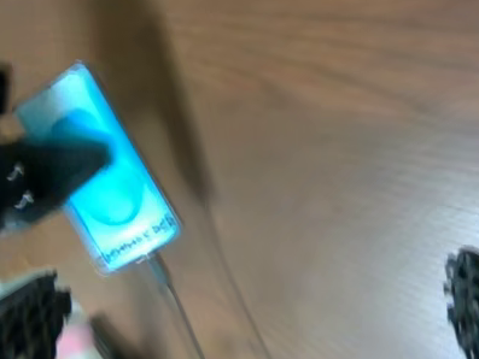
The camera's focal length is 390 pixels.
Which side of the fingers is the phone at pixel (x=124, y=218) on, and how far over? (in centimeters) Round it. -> Left by 9 cm
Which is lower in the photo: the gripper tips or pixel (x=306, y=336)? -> Pixel (x=306, y=336)
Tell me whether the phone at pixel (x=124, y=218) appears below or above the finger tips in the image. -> Above
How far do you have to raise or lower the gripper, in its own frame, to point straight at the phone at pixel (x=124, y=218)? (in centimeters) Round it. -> Down by 10 cm
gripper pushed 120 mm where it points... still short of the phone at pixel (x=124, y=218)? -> Yes
